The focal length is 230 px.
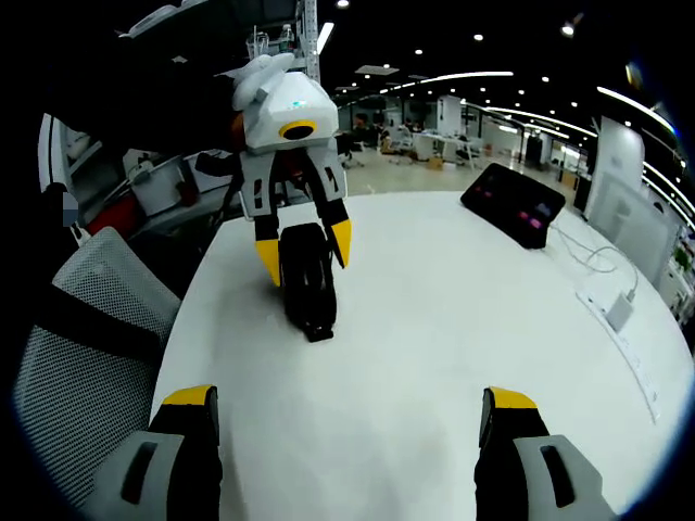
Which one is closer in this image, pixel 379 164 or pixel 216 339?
pixel 216 339

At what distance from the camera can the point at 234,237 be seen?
41.2 centimetres

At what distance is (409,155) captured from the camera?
3.888 m

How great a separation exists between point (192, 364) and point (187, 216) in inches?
39.24

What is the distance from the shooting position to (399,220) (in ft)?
1.320

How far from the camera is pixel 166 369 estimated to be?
0.179m

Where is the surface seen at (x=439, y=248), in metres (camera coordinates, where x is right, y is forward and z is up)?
(0.135, 0.324, 0.043)

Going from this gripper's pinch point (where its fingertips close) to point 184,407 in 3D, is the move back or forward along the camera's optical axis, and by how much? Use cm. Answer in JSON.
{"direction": "back", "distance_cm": 5.3}

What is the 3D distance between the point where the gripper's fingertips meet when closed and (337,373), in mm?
62

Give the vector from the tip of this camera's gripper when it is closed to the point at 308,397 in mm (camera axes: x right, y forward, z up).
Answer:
(-36, 40, -36)

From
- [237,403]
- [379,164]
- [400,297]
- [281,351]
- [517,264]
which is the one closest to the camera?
[237,403]

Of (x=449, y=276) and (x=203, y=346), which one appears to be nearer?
(x=203, y=346)

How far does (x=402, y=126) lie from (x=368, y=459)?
5.361 metres

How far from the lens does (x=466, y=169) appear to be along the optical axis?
3.430 metres

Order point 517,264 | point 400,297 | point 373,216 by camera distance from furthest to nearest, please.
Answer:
point 373,216 → point 517,264 → point 400,297

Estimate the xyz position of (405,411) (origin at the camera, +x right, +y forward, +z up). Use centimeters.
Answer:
(4.3, 15.0, -10.3)

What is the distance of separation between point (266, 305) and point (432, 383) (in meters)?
0.197

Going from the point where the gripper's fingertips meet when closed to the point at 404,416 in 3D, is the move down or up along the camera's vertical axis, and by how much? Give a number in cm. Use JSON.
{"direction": "down", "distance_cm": 4.4}

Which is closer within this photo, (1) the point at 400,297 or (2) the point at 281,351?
(2) the point at 281,351

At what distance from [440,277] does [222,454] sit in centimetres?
29.6

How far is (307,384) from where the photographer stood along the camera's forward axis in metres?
0.175

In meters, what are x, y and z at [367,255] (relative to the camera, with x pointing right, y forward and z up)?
(0.025, 0.314, 0.029)

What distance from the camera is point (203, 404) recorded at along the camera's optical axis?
3.16 inches

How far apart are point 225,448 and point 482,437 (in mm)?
178

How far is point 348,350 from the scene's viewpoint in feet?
0.656

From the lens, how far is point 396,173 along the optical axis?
314.3 centimetres

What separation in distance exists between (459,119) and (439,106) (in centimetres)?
55.0
